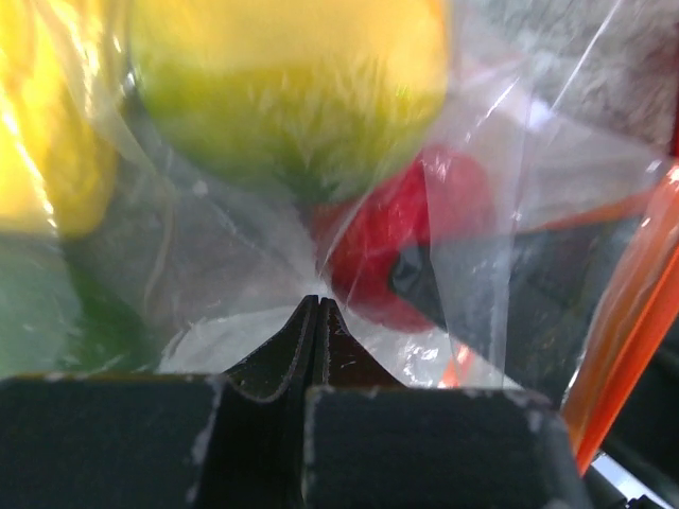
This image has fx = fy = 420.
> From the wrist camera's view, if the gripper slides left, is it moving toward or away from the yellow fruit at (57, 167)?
toward
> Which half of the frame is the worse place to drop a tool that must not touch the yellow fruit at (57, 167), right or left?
left
